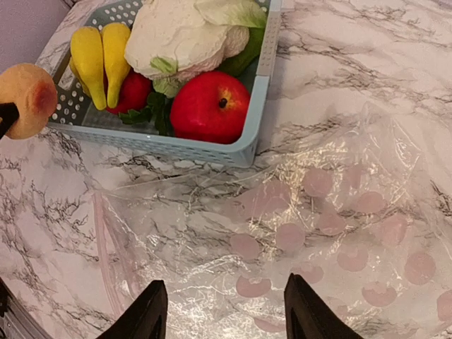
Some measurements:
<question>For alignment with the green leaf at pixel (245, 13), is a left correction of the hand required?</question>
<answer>No</answer>
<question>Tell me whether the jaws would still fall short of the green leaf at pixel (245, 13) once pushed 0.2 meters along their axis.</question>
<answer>No</answer>
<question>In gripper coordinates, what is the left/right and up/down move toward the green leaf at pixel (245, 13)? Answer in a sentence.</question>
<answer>Aligning the claw with the green leaf at pixel (245, 13) in the tool frame takes 19 millimeters right and 126 millimeters up.</answer>
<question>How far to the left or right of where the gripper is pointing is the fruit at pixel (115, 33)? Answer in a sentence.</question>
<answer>The sideways correction needed to align the end effector with the fruit at pixel (115, 33) is 113 millimeters left.</answer>
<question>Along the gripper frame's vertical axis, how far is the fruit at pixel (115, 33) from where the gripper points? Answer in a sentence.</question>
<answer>The up/down move of the end effector in its own frame that lines it up with the fruit at pixel (115, 33) is 119 millimeters up.</answer>
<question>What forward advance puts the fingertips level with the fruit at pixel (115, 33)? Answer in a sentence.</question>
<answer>Along the tool axis, the fruit at pixel (115, 33) sits beyond the tool tip by 193 millimeters.</answer>
